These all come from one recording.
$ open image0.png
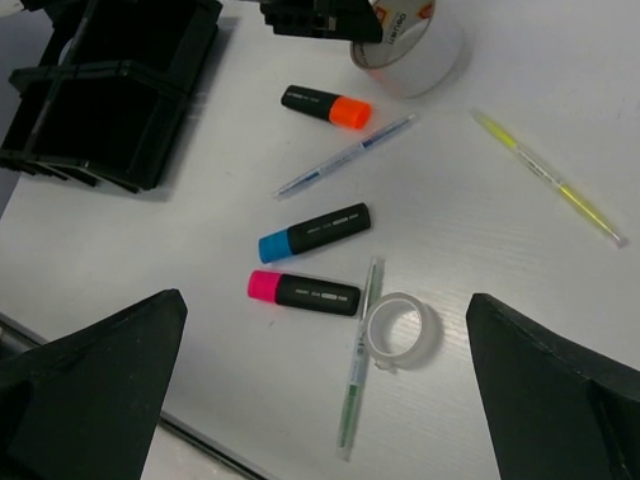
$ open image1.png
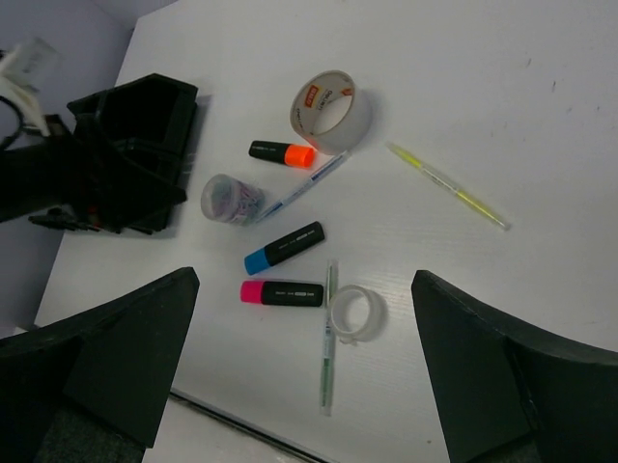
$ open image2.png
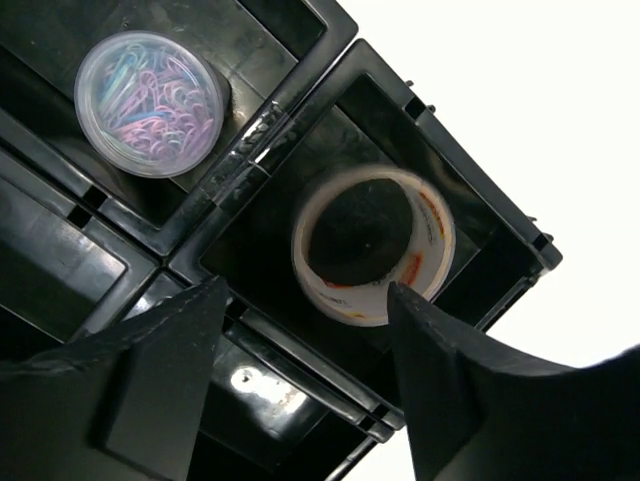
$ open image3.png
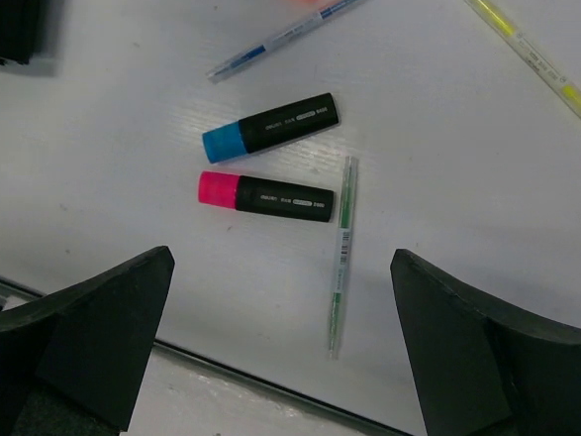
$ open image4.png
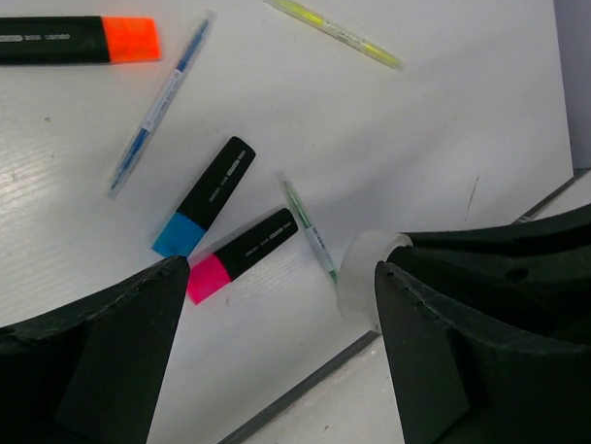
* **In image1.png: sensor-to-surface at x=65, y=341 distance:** 3.0 inches
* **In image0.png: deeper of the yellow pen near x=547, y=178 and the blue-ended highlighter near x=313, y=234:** The blue-ended highlighter
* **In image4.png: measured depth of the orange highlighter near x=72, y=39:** 9.0 inches
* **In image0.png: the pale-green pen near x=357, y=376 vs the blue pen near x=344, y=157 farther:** The blue pen
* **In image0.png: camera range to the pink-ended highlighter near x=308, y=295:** 16.0 inches
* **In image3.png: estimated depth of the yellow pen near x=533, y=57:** 10.0 inches
